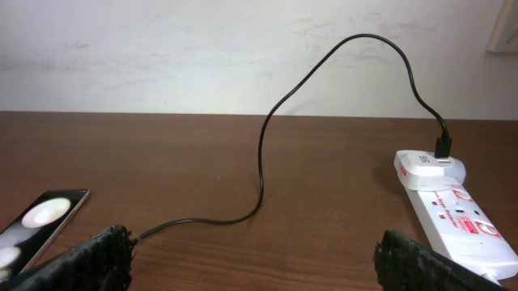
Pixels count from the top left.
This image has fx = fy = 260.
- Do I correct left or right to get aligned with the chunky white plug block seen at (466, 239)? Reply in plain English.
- To grasp the chunky white plug block seen at (466, 239), the jaws have to slide right.
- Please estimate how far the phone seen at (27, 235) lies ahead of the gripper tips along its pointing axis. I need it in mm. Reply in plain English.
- Ignoring sideways offset, the phone seen at (27, 235) is ahead of the fingertips along the gripper's axis by 175mm.
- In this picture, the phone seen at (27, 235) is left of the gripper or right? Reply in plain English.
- To bring the tool in line with the phone seen at (27, 235), nudge it left.
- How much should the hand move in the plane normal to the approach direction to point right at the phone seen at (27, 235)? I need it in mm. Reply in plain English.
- In the gripper's frame, pointing the fingers straight at the phone seen at (27, 235) calls for a shift of 288mm left and 168mm down.
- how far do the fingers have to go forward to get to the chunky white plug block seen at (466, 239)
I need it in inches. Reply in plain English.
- The approach depth from the fingertips to the chunky white plug block seen at (466, 239) is about 5.0in.
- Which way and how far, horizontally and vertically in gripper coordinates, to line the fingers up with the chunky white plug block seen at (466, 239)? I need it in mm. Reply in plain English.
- The sideways and vertical offset from the gripper's axis to the chunky white plug block seen at (466, 239) is 209mm right and 123mm down.
